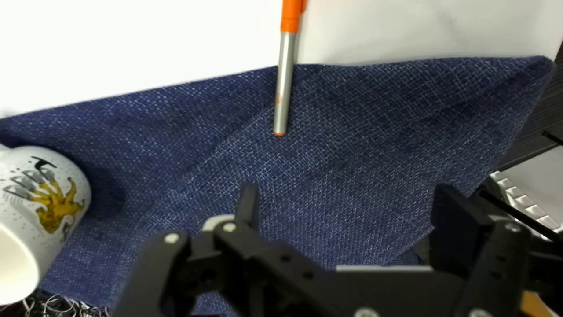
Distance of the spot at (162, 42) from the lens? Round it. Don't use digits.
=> eight inches
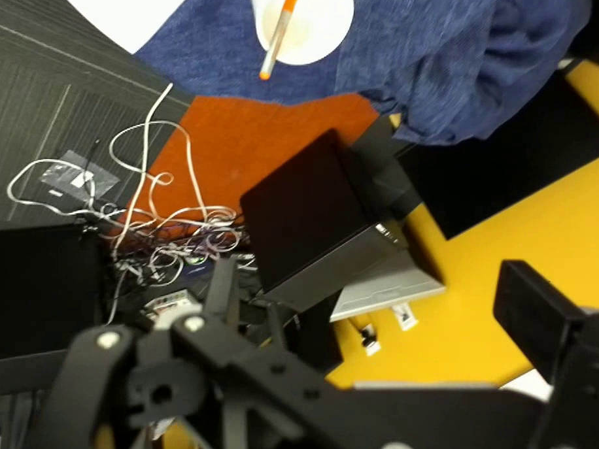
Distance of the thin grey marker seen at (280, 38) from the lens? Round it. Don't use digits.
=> nineteen inches
